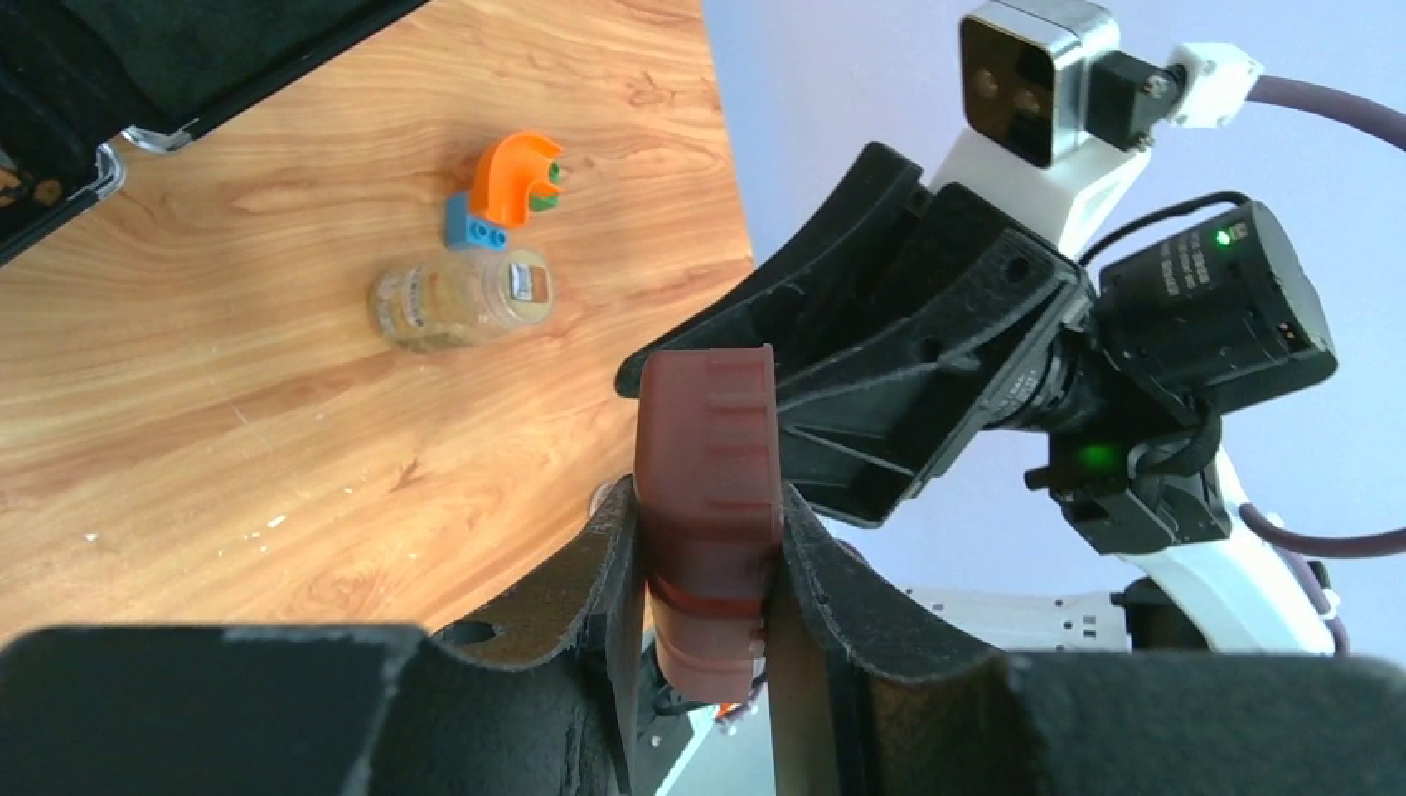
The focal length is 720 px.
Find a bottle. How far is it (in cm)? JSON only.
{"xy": [446, 305], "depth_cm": 36.1}
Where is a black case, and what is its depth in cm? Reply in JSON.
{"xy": [148, 70], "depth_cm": 26.2}
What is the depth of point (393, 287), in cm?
37.9
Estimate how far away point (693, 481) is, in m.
0.107
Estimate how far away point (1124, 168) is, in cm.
20.9
